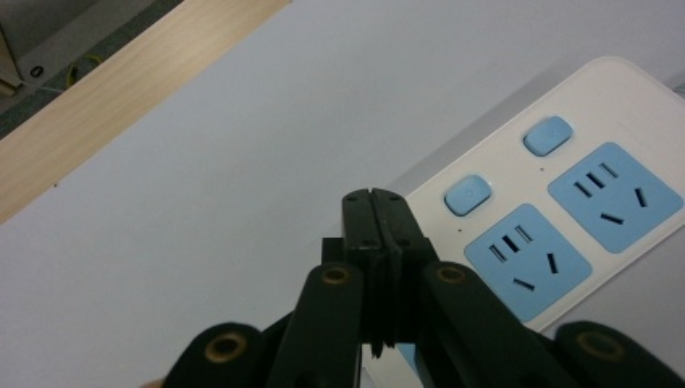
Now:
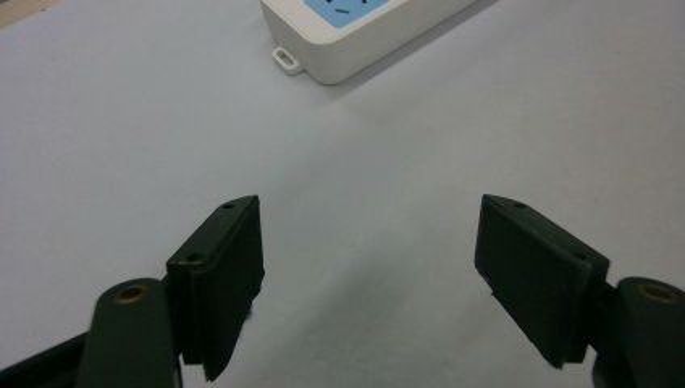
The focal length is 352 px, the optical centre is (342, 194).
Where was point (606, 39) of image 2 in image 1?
out of view
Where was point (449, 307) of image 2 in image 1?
out of view
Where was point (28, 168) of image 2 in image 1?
out of view
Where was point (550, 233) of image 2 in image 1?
on the gripper
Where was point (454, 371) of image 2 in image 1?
out of view
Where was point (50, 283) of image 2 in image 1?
out of view
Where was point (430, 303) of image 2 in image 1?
out of view
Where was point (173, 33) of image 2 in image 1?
[205, 252]
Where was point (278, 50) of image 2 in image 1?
hidden
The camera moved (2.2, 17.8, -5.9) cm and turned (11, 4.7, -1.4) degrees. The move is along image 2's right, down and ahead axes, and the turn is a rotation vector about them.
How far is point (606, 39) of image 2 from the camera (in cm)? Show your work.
Match in image 1: out of view, so can't triangulate
Depth ≈ 19.4 cm
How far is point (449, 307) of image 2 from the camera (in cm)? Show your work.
Match in image 1: out of view, so can't triangulate
Depth ≈ 13.5 cm
